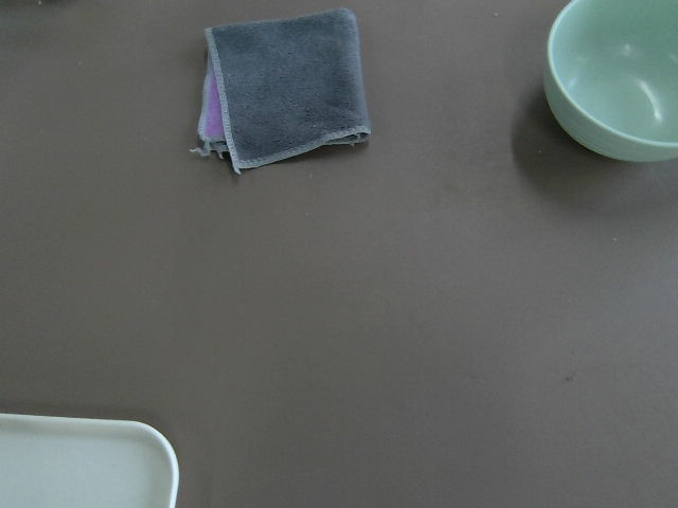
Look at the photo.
How much distance separates the camera from the spot at pixel (x=108, y=251) (millimetres)?
Maybe 354 mm.

Let me know the depth of the spot at pixel (x=27, y=383). [millimetres]
About 325 mm from the camera.

depth of the spot at pixel (x=517, y=249)
[millimetres]
Estimated at 336 mm.

How far are the spot at pixel (x=108, y=251) and the spot at pixel (x=27, y=383) from each other (millimetres)?
Around 102 mm.

What's the additional depth of the spot at pixel (x=195, y=280) compared with the spot at pixel (x=379, y=457) (millimetres)?
Just about 46 mm.

Give me the range from the camera to the spot at pixel (x=378, y=420). [millimetres]
Roughly 304 mm.

Could you estimate how far the spot at pixel (x=574, y=360) is from the camera (millimetres)?
I'd estimate 310 mm.

